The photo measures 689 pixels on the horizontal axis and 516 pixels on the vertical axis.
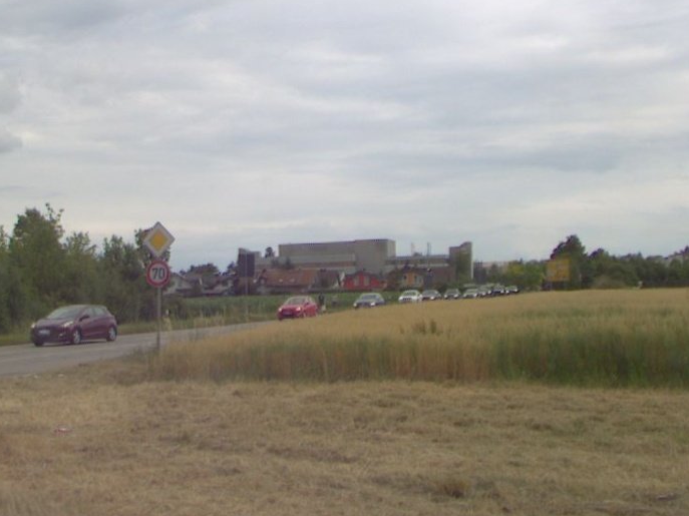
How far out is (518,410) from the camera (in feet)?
44.1

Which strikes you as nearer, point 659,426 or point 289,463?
point 289,463

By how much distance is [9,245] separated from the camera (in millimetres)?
61651

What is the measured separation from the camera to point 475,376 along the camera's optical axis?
1664cm

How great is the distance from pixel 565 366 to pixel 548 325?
13.8ft

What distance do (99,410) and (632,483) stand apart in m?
6.81

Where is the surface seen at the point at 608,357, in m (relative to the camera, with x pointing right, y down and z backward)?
(4.26, 1.59, -17.13)

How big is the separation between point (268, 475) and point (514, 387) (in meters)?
7.77

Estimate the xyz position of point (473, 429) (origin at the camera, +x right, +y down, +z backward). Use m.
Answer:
(1.43, 1.89, -11.53)

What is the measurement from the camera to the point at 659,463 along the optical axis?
9.91m

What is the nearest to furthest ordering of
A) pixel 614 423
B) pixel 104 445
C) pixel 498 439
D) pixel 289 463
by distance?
pixel 289 463 → pixel 104 445 → pixel 498 439 → pixel 614 423

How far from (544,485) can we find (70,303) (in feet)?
170

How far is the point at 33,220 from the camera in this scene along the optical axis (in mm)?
56497

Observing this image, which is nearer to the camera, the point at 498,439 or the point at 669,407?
the point at 498,439

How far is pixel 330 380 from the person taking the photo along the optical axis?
16.9m

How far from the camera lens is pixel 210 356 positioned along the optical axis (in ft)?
60.1

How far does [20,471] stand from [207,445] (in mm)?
2053

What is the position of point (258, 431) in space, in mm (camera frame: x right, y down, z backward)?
(-976, 1861, -10880)

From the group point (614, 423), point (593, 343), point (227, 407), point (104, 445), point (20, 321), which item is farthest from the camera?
point (20, 321)

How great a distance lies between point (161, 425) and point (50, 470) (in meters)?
2.67

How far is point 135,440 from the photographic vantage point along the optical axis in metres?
10.4

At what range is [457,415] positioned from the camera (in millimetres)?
13023
